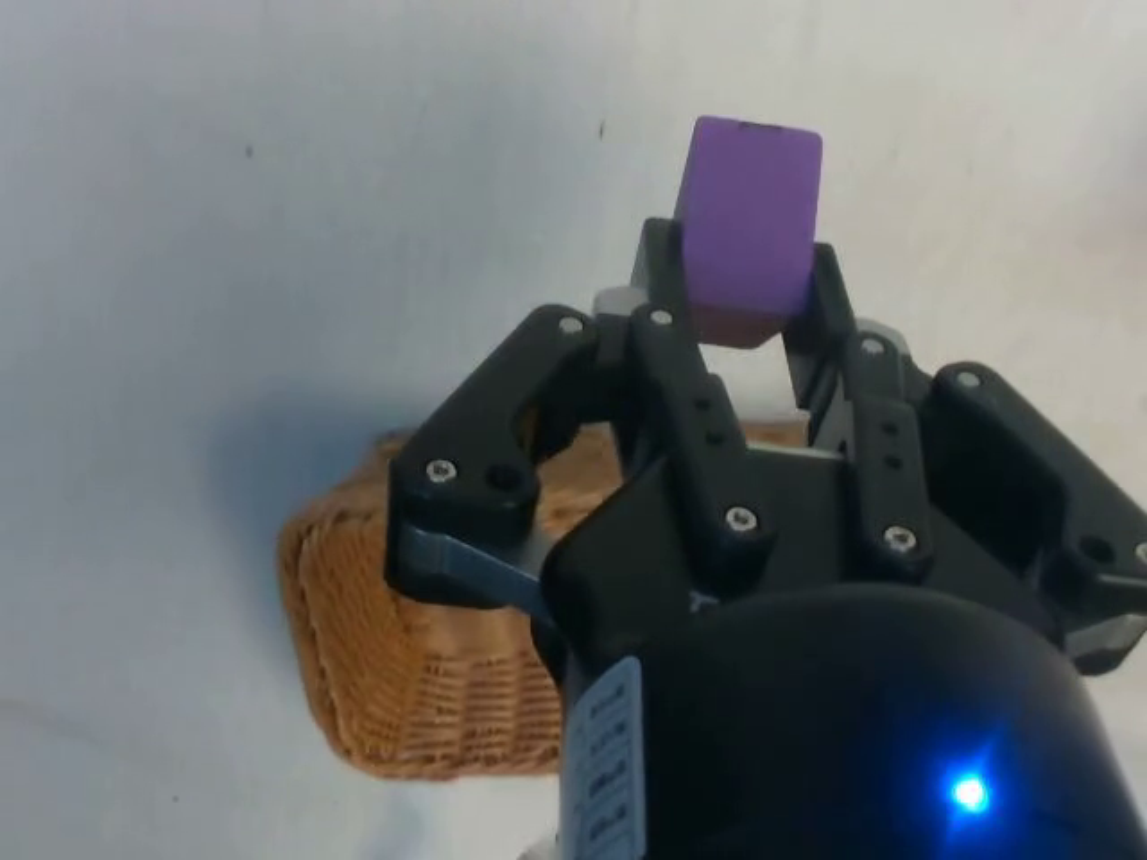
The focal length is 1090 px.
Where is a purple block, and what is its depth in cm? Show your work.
Location: (750, 183)
Endpoints: (734, 344), (754, 124)
Size in the image = √((754 - 734)² + (344 - 124)²) = 221 px
True size ≈ 4.3 cm
Depth = focal length × true size / size in the image = 1090 × 4.3 / 221 = 21.2 cm
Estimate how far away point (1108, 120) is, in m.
0.356
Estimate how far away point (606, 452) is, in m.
0.411
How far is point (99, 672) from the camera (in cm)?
53.0
